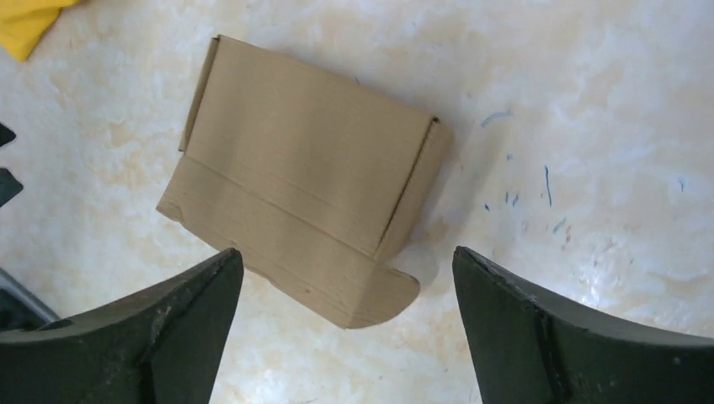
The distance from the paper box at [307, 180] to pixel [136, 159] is 24.5 centimeters.
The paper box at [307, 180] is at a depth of 23.5 centimeters.
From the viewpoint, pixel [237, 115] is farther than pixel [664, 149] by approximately 5.4 centimeters.
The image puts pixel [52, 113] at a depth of 43.3 centimeters.
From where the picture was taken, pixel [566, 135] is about 22.2 centimeters away.
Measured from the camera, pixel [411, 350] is 26.5 centimeters away.
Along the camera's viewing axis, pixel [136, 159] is 37.6 centimeters out.
